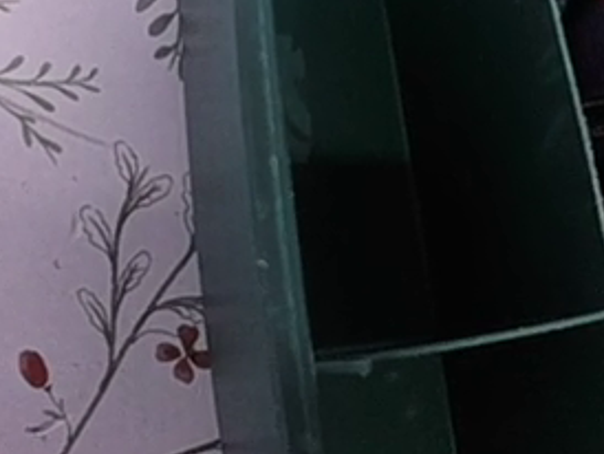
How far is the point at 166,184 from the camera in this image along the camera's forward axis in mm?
167

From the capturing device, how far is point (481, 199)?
6.11 inches

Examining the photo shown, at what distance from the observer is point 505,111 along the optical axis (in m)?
0.145

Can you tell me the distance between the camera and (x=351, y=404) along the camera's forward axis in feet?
0.527

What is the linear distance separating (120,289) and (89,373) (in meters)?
0.019

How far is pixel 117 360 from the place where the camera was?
156mm

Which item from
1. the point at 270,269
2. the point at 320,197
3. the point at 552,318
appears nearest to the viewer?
the point at 270,269

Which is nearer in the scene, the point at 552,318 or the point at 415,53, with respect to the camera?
the point at 552,318

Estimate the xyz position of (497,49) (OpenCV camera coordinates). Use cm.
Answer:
(3.9, -3.5, 14.4)

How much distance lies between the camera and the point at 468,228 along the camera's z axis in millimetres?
161

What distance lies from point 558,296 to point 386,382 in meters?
0.048

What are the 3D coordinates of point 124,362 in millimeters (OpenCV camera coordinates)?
(-38, 29, 157)

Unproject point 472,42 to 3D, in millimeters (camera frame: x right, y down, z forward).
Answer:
(36, -39, 153)

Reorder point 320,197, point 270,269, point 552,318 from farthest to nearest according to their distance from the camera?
point 320,197, point 552,318, point 270,269

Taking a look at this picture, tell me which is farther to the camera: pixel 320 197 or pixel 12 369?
pixel 320 197

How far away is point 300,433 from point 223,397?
0.211ft

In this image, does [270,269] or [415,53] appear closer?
[270,269]

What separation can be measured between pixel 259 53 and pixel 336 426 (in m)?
0.096

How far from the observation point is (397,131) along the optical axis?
18.4 centimetres

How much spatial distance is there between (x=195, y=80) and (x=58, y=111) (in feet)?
0.121

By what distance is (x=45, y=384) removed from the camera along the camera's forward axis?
15.1cm

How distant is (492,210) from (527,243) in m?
0.014

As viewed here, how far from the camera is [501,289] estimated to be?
152mm
